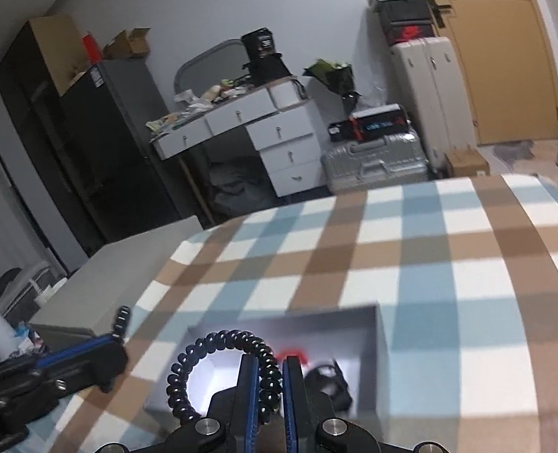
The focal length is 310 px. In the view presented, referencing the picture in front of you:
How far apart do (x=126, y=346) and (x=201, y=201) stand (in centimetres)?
177.6

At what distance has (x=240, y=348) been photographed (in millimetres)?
128

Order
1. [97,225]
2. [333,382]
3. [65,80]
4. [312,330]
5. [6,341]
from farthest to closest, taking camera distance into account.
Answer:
[97,225] > [65,80] > [6,341] > [312,330] > [333,382]

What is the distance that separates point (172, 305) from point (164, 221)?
5.770 ft

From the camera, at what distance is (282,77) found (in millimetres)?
1566

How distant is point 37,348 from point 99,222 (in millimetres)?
1797

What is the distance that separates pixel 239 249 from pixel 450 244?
0.352 m

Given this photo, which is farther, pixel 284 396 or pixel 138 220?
pixel 138 220

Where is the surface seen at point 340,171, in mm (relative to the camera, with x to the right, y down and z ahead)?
(282, -259, 1417)

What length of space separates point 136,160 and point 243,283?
1.770 meters

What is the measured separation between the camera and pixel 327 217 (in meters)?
0.535

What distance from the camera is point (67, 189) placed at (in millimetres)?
2228

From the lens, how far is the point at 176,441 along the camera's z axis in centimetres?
6.1

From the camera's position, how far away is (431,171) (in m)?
1.461

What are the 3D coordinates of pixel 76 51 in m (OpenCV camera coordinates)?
(-1.612, -1.547, 1.889)

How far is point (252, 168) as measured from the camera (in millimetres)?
2011

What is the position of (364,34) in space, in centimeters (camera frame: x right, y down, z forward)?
(52.7, -123.2, 165.0)

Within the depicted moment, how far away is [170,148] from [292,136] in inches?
29.99

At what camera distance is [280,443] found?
17.8cm

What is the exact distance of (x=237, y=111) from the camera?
161.4cm

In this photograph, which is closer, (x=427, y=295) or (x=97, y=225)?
(x=427, y=295)

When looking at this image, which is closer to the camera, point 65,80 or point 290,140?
point 290,140

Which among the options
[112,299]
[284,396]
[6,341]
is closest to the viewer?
[284,396]
